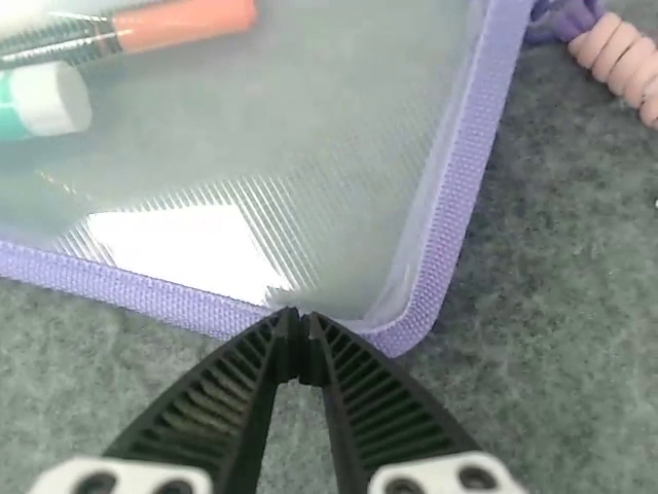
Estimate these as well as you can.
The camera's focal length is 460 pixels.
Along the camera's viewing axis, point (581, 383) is 13.6 centimetres out.
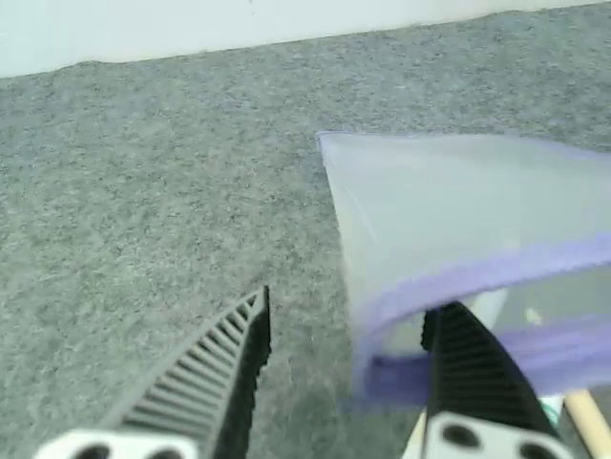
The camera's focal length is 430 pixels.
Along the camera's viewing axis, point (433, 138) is 32.1 centimetres out.
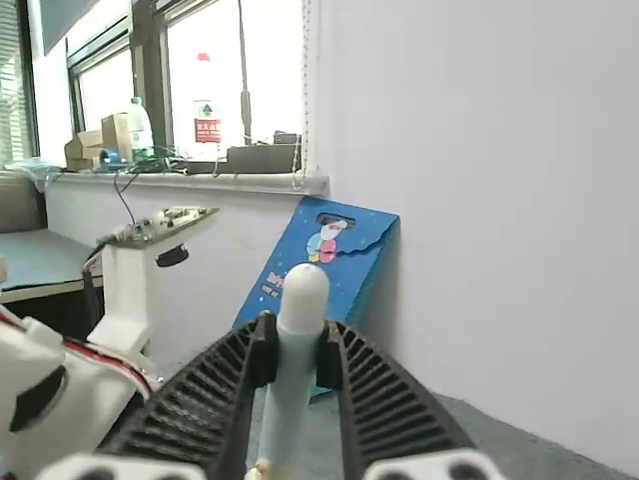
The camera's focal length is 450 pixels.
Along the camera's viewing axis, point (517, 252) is 48.2 centimetres out.
